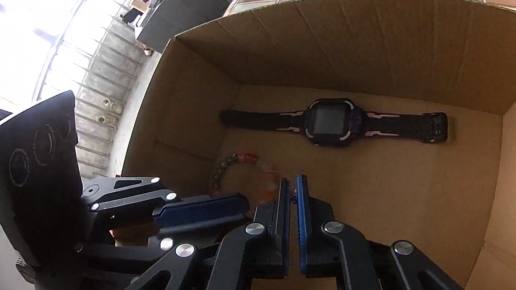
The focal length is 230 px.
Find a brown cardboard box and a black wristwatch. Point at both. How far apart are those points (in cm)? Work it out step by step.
Brown cardboard box: at (396, 65), depth: about 13.8 cm
Black wristwatch: at (331, 121), depth: about 19.0 cm
Gap in the image plane: about 5.3 cm
Depth gap = 19.0 - 13.8 = 5.2 cm
Distance = sqrt(gap in the image plane^2 + depth gap^2) = sqrt(5.3^2 + 5.2^2) = 7.4 cm
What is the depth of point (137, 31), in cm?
109.8
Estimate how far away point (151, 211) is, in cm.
11.9
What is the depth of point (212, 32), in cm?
17.3
